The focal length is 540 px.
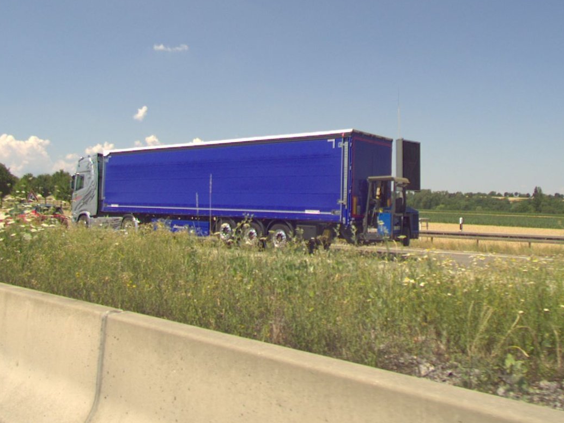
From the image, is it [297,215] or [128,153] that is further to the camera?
[128,153]

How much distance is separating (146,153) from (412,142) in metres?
11.2

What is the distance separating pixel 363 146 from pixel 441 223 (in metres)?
3.26

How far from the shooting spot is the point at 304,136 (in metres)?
17.5

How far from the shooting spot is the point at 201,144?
2072 cm

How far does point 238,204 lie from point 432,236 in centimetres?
694

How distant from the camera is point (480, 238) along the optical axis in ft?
73.0

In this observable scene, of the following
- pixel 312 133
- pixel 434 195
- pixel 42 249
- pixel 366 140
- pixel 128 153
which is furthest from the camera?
pixel 128 153

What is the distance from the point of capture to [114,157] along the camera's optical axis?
24235mm

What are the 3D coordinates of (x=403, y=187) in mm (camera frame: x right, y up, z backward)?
(3666, 697, -16427)

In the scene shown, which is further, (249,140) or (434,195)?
(249,140)

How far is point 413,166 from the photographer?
17.6 m

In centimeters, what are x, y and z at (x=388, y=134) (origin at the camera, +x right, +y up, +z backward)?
(322, 224, -1630)

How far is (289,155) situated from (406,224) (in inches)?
172

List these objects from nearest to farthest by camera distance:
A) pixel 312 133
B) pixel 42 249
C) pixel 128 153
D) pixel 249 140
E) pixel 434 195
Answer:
pixel 42 249 < pixel 434 195 < pixel 312 133 < pixel 249 140 < pixel 128 153

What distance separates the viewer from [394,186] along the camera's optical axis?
54.6 feet

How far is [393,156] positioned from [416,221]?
2.19 meters

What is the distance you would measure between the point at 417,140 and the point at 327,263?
207 inches

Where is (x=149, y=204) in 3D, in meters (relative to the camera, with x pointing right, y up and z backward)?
(-5.48, 0.28, -22.46)

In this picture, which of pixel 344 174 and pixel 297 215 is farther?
pixel 297 215

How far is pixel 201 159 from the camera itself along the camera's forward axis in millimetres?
20612

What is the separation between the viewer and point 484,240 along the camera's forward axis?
22168 mm

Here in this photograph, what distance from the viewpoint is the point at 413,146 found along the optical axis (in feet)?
57.7
